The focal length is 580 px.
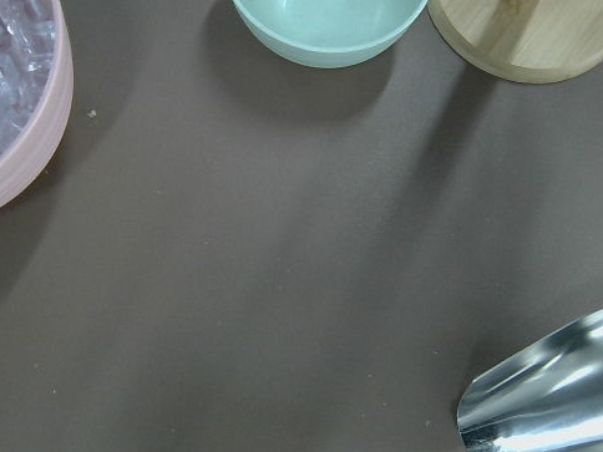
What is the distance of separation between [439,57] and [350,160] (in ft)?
0.333

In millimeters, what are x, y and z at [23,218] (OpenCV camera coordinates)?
(-180, -5, 374)

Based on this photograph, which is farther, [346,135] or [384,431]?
[346,135]

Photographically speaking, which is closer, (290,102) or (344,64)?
(344,64)

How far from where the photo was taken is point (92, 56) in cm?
40.5

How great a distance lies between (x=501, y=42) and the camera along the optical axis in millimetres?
405

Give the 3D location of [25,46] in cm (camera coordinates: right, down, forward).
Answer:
(-16.2, -10.6, 34.3)

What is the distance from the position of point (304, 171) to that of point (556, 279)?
17.9 centimetres

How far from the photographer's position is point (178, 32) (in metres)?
0.411

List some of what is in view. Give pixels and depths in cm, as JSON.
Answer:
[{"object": "metal scoop", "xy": [587, 401], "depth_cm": 33.4}]

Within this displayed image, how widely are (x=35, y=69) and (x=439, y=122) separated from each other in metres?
0.257

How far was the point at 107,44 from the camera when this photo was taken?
0.407 meters

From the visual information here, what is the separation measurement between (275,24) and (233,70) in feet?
0.142

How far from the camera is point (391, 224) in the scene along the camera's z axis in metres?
0.379

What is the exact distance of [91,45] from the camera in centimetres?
40.7

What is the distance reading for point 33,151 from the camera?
0.305m

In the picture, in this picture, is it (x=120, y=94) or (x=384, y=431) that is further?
(x=120, y=94)

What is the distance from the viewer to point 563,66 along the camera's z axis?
402 mm
